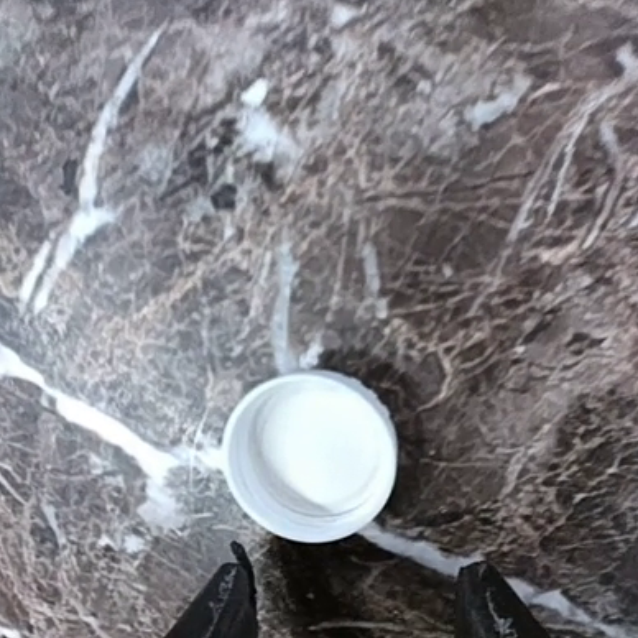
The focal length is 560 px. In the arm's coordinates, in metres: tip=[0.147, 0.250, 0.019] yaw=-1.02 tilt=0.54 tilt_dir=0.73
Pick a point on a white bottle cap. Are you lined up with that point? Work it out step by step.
White bottle cap: at (308, 441)
Going straight down, the gripper lands at: (359, 572)
Offset right in the picture ≈ -0.008 m
Offset up in the picture ≈ 0.027 m
Picture right, in the arm's axes = (cos(yaw), sin(yaw)) = (cos(-1.02), sin(-1.02)) = (0.523, -0.852)
Picture up, in the arm's axes = (-sin(yaw), cos(yaw)) = (0.852, 0.523)
Move = offset right · picture right + offset up · picture up = -0.008 · (0.523, -0.852) + 0.027 · (0.852, 0.523) = (0.019, 0.021) m
Goal = tip + move = (0.147, 0.250) + (0.019, 0.021) = (0.166, 0.271) m
Length of the move = √(0.019² + 0.021²) = 0.028 m
Lined up (within 0.02 m)? 0.028 ≥ 0.02, so no
